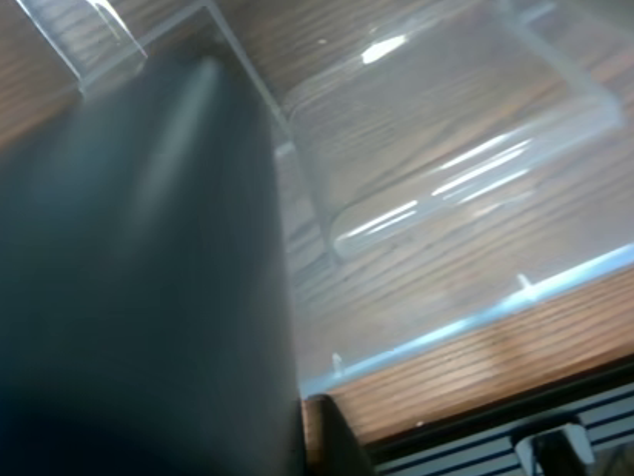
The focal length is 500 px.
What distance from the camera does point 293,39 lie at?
0.211m

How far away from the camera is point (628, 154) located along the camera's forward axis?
0.250 meters

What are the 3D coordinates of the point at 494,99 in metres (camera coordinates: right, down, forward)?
(0.081, -0.063, 0.231)

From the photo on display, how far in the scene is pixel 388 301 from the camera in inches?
11.55

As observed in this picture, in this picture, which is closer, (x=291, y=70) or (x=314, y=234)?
(x=291, y=70)

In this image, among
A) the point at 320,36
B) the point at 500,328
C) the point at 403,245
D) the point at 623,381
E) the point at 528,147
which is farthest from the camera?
the point at 623,381

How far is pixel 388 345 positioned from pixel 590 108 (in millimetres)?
170

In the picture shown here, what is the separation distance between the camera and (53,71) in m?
0.214

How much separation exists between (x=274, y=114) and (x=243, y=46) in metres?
0.033

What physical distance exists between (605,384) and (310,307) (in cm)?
20.7

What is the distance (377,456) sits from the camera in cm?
36.9

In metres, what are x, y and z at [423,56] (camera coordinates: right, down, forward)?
(0.046, -0.079, 0.218)

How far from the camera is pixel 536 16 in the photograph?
0.694 feet

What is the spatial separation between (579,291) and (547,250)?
0.132ft

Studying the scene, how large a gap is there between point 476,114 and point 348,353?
161mm

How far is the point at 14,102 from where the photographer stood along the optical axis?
220 mm

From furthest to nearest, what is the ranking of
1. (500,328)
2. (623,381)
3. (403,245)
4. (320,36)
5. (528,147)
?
(623,381)
(500,328)
(403,245)
(528,147)
(320,36)

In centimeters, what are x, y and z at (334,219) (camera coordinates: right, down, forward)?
(0.9, -1.0, 26.1)

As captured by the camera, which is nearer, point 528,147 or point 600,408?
point 528,147

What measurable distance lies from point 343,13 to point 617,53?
12.3 cm

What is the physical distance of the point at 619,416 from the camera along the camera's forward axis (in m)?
0.341

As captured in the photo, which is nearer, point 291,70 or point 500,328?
point 291,70

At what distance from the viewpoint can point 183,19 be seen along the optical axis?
0.204 metres
